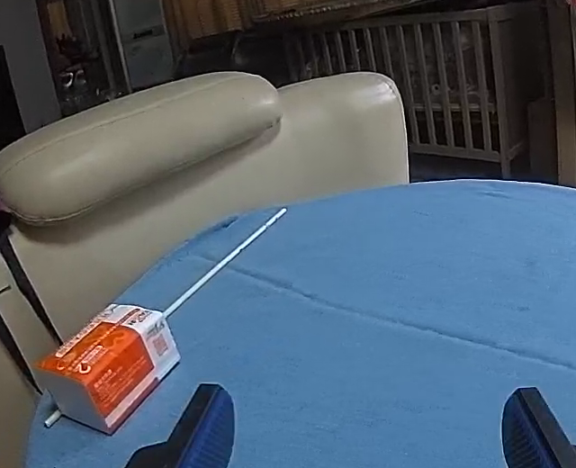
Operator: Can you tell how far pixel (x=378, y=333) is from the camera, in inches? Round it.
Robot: 24 in.
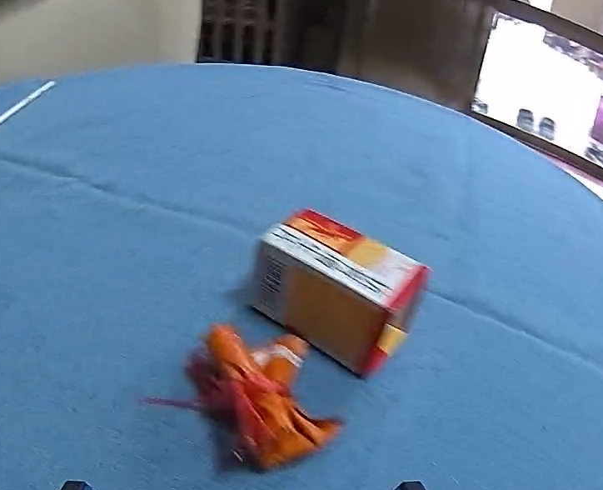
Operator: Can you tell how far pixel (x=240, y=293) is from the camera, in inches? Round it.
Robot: 12 in.
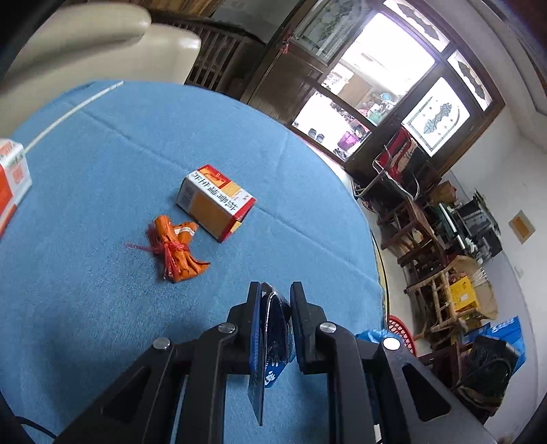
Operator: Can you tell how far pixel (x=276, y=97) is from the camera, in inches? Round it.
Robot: 71 in.
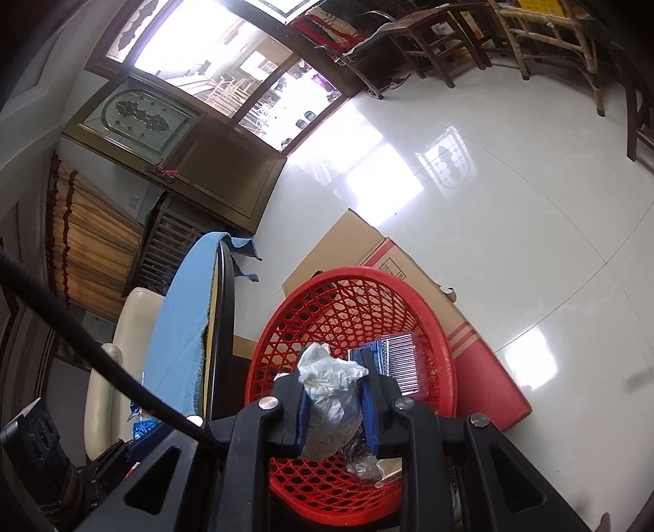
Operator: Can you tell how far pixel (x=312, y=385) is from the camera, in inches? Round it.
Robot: 4 in.
